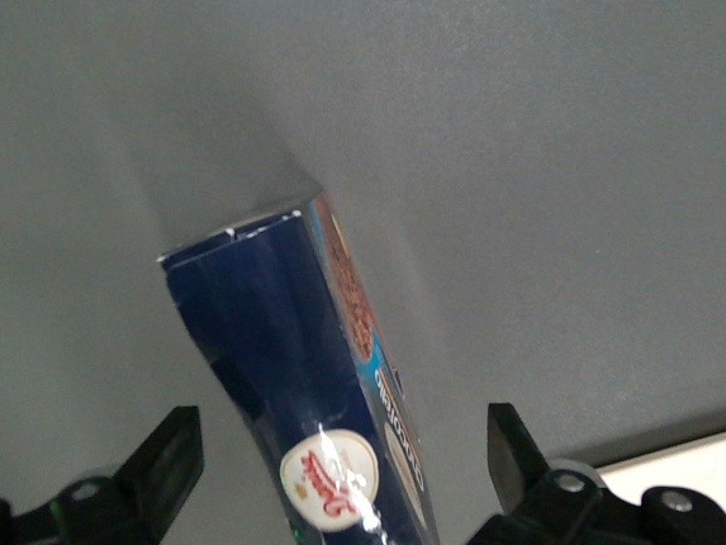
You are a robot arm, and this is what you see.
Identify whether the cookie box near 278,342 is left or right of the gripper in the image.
left
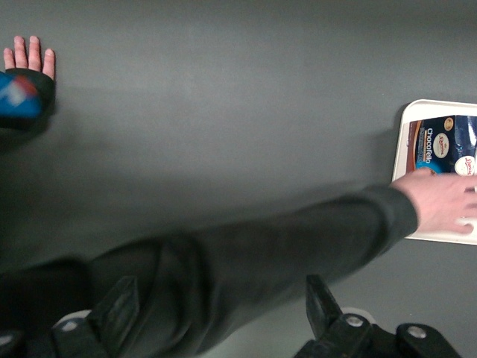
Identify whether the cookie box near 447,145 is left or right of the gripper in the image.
right
